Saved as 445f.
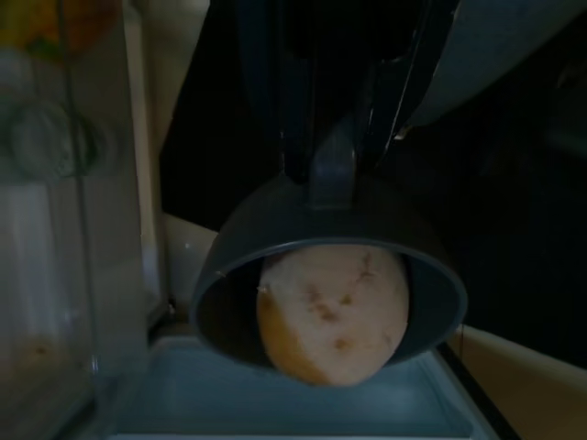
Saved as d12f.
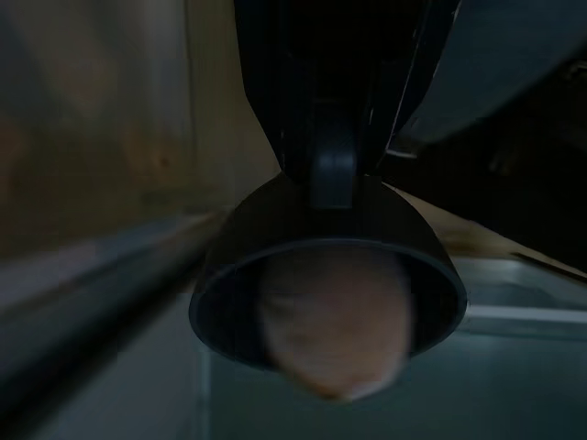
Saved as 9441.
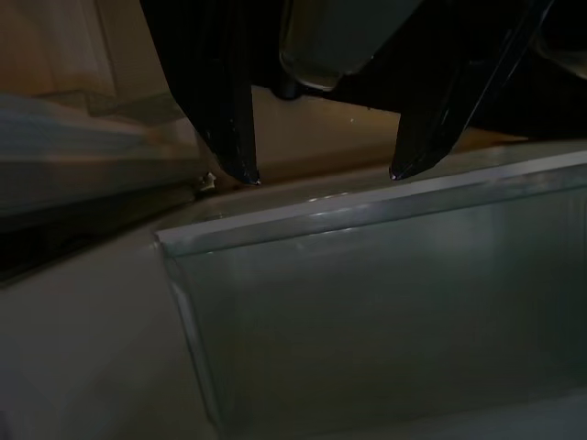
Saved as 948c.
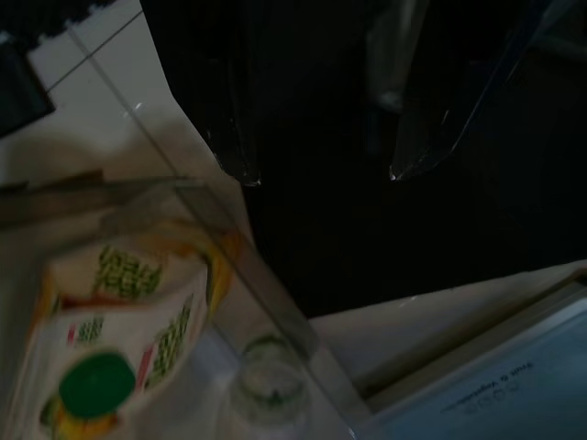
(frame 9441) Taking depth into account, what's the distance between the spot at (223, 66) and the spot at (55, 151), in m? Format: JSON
{"answer_m": 0.201}
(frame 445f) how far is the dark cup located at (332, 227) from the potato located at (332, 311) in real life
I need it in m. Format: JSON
{"answer_m": 0.029}
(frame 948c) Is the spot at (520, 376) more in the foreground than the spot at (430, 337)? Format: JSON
{"answer": true}
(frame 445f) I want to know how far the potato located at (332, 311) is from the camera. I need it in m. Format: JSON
{"answer_m": 0.099}
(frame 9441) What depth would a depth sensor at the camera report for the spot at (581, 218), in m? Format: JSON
{"answer_m": 0.339}
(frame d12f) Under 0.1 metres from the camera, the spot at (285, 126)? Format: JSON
{"answer": true}
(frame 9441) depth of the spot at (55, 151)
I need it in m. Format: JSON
{"answer_m": 0.222}
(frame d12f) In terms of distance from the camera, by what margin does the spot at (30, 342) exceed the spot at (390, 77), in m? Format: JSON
{"answer_m": 0.122}
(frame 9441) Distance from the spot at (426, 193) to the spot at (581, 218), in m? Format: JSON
{"answer_m": 0.150}
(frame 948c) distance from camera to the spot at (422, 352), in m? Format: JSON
{"answer_m": 0.728}
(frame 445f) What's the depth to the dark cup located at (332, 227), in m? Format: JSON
{"answer_m": 0.082}
